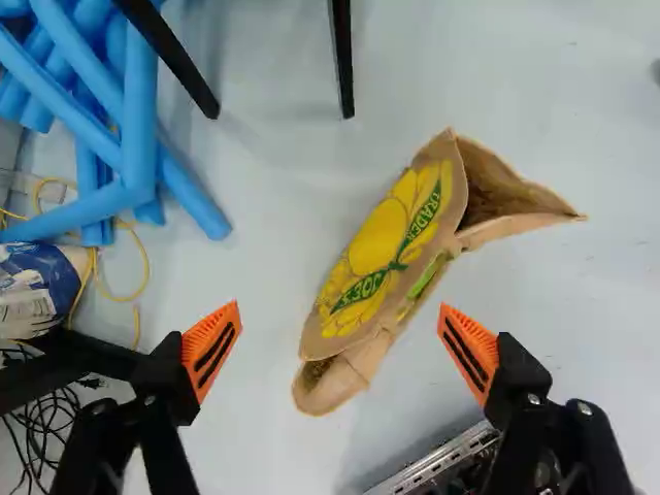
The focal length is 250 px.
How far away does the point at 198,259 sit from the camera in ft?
2.125

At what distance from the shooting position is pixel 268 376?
2.098ft

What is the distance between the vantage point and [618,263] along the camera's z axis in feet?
2.013

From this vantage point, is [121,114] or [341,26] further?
[121,114]

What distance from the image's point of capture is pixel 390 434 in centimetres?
63.1

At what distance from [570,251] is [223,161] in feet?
3.036

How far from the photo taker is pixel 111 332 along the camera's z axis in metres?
0.655

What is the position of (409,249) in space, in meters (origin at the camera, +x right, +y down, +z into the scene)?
(0.112, -0.013, 0.390)

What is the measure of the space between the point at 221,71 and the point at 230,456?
3.339 feet

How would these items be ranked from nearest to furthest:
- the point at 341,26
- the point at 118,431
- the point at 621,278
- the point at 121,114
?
the point at 118,431, the point at 341,26, the point at 121,114, the point at 621,278

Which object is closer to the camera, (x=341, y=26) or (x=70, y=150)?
(x=341, y=26)

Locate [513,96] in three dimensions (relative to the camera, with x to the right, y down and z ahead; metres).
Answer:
(0.448, -0.414, 0.624)

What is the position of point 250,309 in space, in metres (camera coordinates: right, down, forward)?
(-0.232, 0.137, 0.643)

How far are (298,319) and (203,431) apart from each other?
1.288 feet

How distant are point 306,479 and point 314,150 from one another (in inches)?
33.70

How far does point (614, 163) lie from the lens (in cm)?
61.4

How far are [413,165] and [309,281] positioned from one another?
1.187 ft

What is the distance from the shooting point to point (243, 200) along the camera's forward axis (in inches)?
25.39

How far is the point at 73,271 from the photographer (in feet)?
1.992

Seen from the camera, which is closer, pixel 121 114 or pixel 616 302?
pixel 121 114

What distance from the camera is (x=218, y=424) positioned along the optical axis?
64.3 centimetres

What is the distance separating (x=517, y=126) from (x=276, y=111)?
0.621 meters

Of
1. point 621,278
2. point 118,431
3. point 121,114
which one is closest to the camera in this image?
point 118,431
